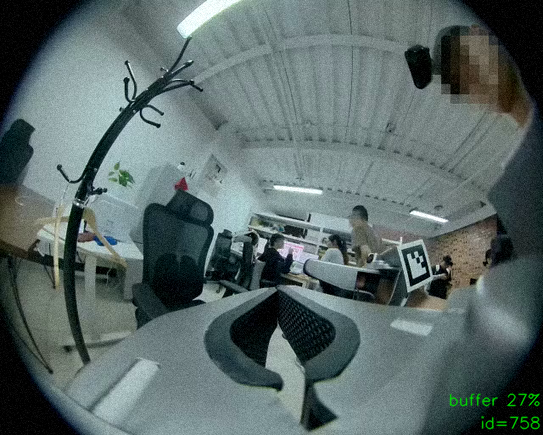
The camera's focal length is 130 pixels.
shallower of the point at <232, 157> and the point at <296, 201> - The point at <232, 157>.
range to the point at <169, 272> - 58 cm.
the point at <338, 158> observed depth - 207 cm.
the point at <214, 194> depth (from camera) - 204 cm.
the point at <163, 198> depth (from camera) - 103 cm.
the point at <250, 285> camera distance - 146 cm.
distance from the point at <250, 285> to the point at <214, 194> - 154 cm.
